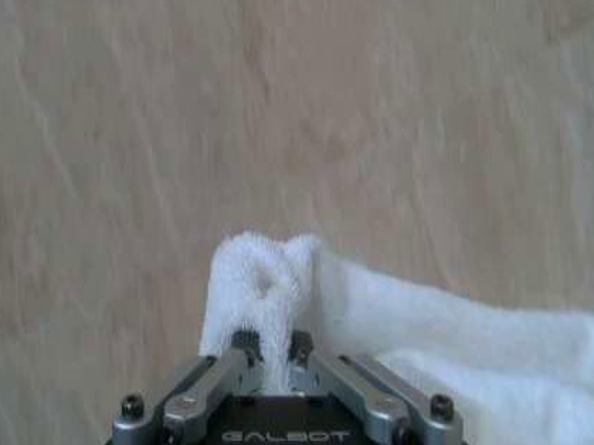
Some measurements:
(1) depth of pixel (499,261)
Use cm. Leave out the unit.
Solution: 30.5
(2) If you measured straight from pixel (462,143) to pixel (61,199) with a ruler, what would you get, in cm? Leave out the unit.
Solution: 24.8
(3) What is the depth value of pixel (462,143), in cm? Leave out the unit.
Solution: 29.9
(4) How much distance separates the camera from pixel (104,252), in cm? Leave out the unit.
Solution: 26.9
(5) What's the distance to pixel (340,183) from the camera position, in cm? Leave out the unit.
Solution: 28.8
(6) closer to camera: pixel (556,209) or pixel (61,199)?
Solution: pixel (61,199)
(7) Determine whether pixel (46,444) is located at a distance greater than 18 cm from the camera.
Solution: yes
